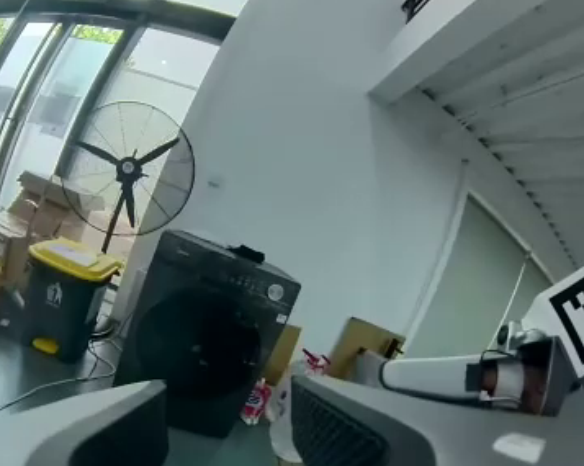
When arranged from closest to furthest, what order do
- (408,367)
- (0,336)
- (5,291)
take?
(408,367)
(0,336)
(5,291)

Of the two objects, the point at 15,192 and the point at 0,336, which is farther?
the point at 15,192

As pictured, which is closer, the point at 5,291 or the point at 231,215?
the point at 5,291

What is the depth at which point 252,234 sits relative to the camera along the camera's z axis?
5.649ft

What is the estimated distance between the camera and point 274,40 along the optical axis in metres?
1.77

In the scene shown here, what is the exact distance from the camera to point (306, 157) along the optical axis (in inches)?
72.01

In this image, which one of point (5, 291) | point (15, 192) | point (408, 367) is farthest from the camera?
point (15, 192)

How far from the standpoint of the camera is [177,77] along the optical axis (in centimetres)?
189.9

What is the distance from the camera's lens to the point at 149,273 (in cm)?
81.1

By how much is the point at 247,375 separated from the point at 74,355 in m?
0.91

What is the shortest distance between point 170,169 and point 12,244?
104.9 cm

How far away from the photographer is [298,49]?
182.1cm

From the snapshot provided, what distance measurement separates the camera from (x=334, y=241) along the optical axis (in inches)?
74.45

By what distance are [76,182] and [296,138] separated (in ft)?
6.05

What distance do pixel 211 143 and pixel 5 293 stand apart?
1631mm

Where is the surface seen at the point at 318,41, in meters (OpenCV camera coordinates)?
(0.291, -1.586, 1.869)

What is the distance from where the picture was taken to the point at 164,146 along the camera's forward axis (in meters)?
1.29

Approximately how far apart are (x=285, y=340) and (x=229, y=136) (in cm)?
153.8

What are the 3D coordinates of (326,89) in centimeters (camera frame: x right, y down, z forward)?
(30.5, -112.4, 187.8)

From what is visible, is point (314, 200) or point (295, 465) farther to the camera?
point (314, 200)

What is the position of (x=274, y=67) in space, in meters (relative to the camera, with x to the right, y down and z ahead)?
(-0.082, -1.275, 1.766)

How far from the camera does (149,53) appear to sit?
5.991 feet

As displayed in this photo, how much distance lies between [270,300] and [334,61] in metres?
1.98
